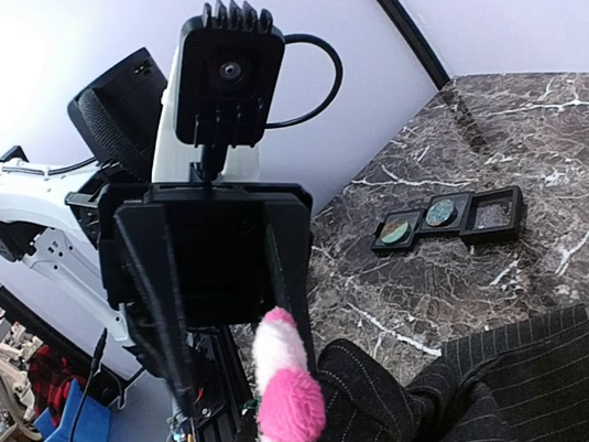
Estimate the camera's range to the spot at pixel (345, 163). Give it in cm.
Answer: 74.4
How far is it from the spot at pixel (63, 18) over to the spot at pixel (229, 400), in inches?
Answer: 27.9
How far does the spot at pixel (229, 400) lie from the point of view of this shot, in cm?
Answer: 48.9
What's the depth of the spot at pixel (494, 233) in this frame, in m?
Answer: 0.376
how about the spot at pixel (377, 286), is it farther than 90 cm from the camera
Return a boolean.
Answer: False
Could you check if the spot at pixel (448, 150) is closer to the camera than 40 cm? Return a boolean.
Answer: False
